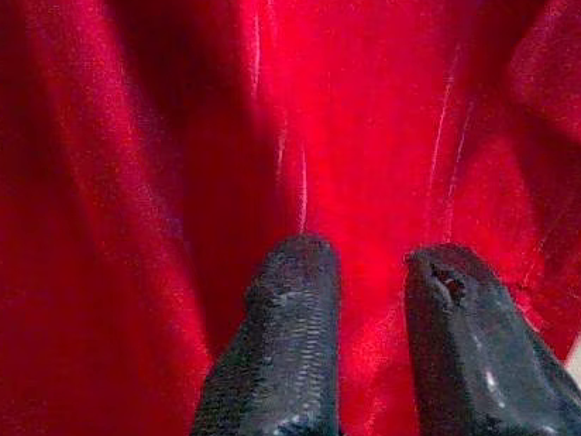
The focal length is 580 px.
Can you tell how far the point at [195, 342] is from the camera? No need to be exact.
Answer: Approx. 11 centimetres.
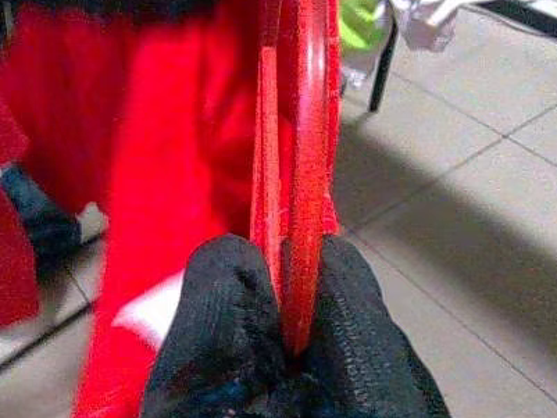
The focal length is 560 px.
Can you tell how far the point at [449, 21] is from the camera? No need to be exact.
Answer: Approx. 51 centimetres.
